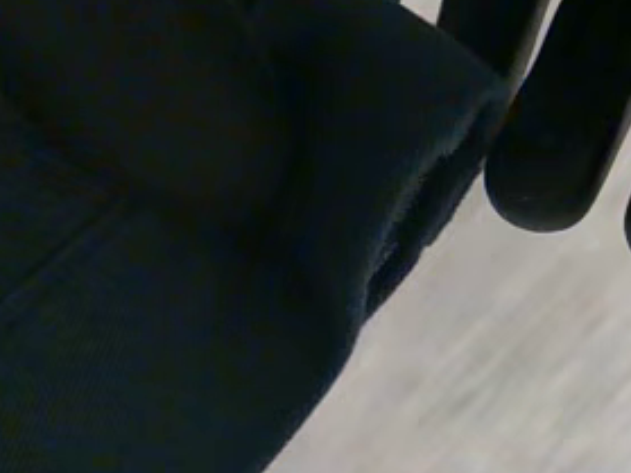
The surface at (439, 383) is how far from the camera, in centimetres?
64.8
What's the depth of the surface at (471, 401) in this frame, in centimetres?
63.7
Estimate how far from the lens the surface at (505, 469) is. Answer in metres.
0.623
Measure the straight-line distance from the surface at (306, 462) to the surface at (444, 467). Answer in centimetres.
11.0
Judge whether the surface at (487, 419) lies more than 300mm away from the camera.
yes
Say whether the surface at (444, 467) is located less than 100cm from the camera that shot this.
yes
